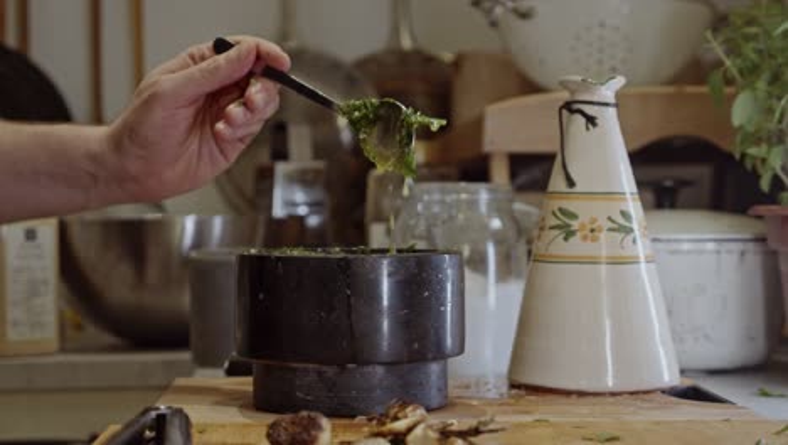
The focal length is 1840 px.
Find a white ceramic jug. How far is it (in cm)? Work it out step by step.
Pixel: (591, 265)
Edge pixels: (588, 80), (595, 390)
Apparent size = √((595 - 588)² + (390 - 80)²) = 310 px
Physical size ≈ 25.0 cm
Depth = focal length · physical size / apparent size = 1840 · 25.0 / 310 = 148.4 cm
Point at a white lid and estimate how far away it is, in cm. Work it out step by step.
Pixel: (702, 225)
Edge pixels: (647, 223), (765, 228)
Apparent size = √((765 - 647)² + (228 - 223)²) = 118 px
Physical size ≈ 11.1 cm
Depth = focal length · physical size / apparent size = 1840 · 11.1 / 118 = 173.1 cm
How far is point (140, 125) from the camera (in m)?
1.575
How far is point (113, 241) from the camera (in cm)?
231.5
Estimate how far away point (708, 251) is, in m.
1.706
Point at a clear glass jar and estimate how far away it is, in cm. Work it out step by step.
Pixel: (484, 270)
Edge pixels: (460, 182), (497, 396)
Apparent size = √((497 - 460)² + (396 - 182)²) = 217 px
Physical size ≈ 20.5 cm
Depth = focal length · physical size / apparent size = 1840 · 20.5 / 217 = 173.8 cm
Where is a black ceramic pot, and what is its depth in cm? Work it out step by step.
Pixel: (349, 327)
Edge pixels: (236, 331), (463, 326)
Apparent size = √((463 - 236)² + (331 - 326)²) = 227 px
Physical size ≈ 16.7 cm
Depth = focal length · physical size / apparent size = 1840 · 16.7 / 227 = 135.4 cm
